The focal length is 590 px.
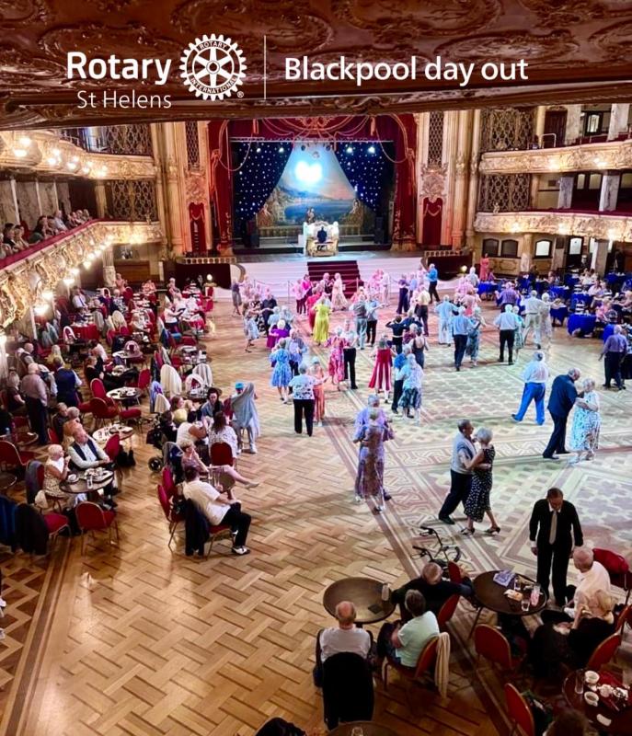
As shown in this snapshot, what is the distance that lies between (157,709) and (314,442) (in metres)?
5.04

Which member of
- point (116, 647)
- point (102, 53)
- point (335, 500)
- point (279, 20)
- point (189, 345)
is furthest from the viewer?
point (189, 345)

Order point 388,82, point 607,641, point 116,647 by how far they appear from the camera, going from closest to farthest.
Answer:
point 388,82, point 607,641, point 116,647

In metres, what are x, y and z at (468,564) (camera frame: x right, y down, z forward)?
(1.56, 2.00, 6.02)

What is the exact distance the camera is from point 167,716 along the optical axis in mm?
4320

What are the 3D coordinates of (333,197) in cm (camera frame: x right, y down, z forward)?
(78, -760, 2634)

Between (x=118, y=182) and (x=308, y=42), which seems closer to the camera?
(x=308, y=42)

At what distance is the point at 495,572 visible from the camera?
5.11 metres

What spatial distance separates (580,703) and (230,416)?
586cm

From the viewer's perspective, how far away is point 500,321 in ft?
41.5

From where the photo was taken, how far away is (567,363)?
1306cm

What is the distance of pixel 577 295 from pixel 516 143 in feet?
28.9

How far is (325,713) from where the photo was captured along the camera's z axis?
165 inches

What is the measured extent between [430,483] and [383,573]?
215 cm

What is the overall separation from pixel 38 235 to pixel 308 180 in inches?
623

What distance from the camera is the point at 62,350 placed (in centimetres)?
1262

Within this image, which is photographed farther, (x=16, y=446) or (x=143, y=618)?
(x=16, y=446)

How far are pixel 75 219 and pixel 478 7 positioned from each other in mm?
17048

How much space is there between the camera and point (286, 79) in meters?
3.32

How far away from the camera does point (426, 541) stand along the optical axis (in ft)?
21.1

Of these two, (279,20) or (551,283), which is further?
(551,283)

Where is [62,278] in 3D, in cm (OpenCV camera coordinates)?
(-538, -190, 1252)

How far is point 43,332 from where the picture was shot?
42.4 ft
